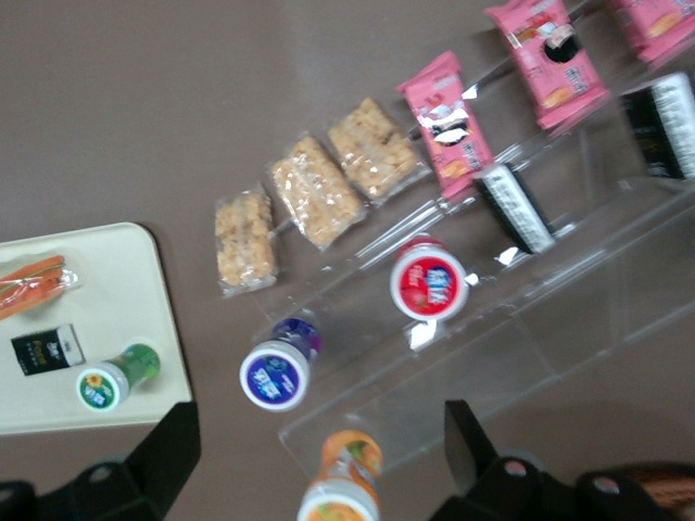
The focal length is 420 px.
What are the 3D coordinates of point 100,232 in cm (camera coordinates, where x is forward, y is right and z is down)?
(52.5, -31.8, -3.6)

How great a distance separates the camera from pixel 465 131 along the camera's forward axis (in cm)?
38.6

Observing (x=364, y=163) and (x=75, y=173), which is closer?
(x=364, y=163)

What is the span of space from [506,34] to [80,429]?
71.9 centimetres

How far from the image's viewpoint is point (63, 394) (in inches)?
22.76

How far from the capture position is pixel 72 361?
21.41 inches

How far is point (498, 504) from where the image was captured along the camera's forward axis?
0.266 feet

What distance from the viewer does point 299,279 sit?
0.501 m

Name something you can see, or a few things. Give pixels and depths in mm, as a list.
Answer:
- tray (110,271): 534 mm

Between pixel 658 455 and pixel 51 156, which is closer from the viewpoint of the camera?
pixel 658 455

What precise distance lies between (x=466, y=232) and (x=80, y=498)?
427mm

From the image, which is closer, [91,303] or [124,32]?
[124,32]

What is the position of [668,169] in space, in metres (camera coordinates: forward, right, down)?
(0.315, 0.240, -0.069)

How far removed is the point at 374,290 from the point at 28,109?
48.0cm

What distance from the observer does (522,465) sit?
0.095m

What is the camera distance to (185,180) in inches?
19.68

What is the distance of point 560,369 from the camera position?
1.580 ft

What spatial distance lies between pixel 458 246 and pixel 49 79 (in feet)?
1.731
